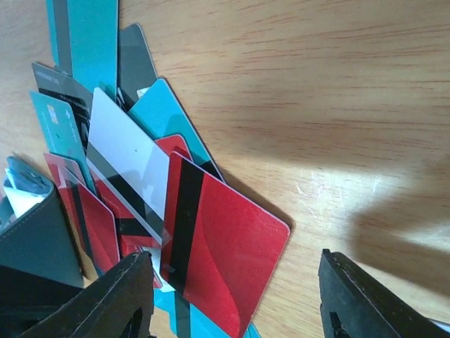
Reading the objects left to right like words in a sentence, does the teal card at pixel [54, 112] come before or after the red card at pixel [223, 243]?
before

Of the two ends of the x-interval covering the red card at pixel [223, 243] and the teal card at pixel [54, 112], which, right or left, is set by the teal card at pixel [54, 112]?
left

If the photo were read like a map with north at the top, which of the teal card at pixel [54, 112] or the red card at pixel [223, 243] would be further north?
the teal card

